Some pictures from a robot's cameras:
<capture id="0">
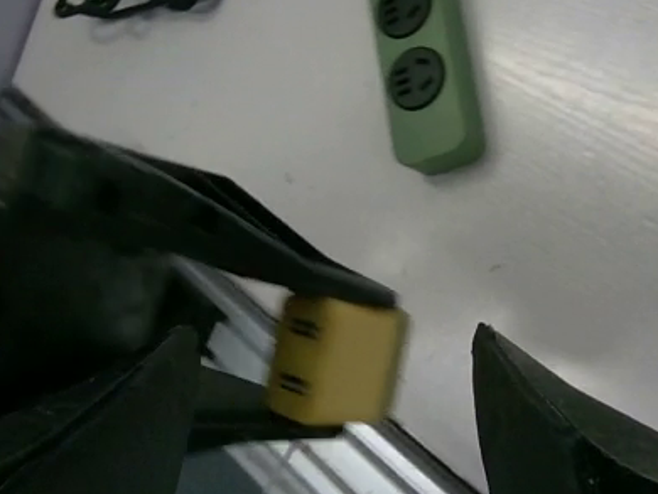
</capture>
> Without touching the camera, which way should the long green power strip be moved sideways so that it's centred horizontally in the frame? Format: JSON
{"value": "left"}
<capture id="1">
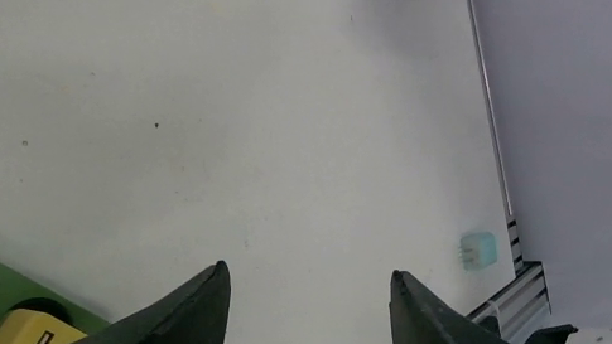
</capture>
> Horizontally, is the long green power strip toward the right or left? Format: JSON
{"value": "left"}
